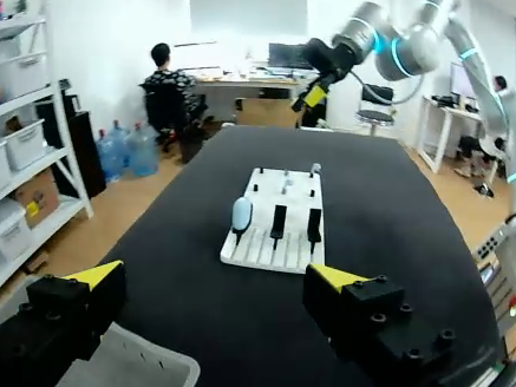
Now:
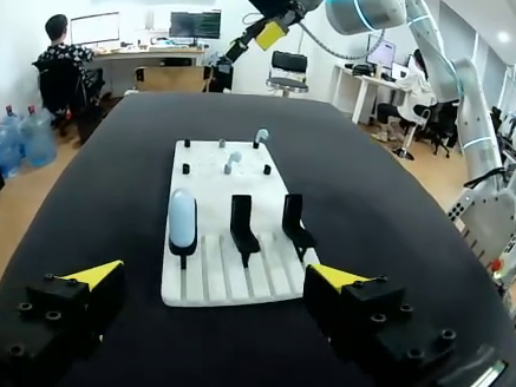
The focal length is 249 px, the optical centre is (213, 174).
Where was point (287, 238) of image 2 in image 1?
[308, 238]
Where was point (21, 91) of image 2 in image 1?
[128, 108]
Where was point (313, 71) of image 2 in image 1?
[400, 103]
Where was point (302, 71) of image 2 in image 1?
[389, 104]
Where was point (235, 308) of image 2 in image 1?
[260, 270]
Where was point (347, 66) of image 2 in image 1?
[433, 98]
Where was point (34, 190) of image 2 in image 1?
[135, 196]
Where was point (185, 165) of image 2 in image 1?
[256, 185]
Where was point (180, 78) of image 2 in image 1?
[274, 109]
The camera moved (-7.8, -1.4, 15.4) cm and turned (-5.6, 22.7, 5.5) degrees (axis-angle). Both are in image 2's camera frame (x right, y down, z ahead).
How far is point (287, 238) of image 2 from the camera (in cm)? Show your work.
Same point in image 1: (308, 238)
Lens distortion: too large to triangulate
Depth ≈ 26.1 cm
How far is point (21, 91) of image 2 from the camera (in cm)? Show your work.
Same point in image 1: (128, 108)
Lens distortion: too large to triangulate
Depth ≈ 179.5 cm
